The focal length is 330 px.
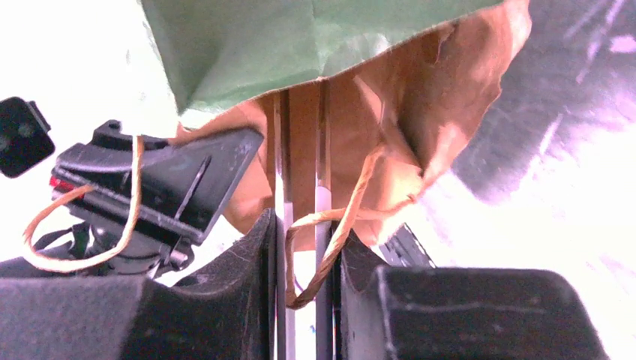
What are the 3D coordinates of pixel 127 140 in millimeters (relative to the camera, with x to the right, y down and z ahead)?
(-136, -26, 225)

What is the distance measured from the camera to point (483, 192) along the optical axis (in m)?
0.224

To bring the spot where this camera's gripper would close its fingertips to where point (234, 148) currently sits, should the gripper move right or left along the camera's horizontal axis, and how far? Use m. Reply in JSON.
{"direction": "left", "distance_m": 0.051}

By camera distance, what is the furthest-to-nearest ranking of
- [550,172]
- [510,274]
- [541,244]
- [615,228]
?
1. [541,244]
2. [550,172]
3. [615,228]
4. [510,274]

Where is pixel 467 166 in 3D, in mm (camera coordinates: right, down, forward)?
(103, -9, 232)

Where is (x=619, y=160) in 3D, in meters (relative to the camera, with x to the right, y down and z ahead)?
(0.122, -0.007, 0.132)

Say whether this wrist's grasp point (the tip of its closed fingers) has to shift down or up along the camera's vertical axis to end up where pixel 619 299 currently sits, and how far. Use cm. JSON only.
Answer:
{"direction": "down", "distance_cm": 3.9}

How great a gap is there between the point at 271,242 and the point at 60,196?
0.171 m

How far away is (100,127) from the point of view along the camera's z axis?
0.741 feet

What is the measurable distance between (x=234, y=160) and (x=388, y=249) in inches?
11.94

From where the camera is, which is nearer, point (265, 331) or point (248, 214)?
point (265, 331)

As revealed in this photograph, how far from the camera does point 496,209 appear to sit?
8.50 inches

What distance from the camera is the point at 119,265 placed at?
239 millimetres

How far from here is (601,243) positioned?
0.498ft

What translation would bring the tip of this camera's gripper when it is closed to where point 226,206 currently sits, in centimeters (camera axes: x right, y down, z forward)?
(-6.2, 0.1, 7.6)

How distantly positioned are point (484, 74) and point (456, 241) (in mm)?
172

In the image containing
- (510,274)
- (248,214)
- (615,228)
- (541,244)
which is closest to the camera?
(510,274)

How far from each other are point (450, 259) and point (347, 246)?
238 mm

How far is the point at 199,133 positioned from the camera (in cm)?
20.4

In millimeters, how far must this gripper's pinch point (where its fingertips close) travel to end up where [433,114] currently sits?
82

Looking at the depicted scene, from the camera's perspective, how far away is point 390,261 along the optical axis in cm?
45.7

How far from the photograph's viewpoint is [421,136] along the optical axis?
6.82 inches

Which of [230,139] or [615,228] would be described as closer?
[615,228]

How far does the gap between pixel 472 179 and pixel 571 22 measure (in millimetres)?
118

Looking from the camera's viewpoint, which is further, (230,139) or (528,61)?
(230,139)

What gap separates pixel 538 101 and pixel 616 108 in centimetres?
3.5

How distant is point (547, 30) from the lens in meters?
0.143
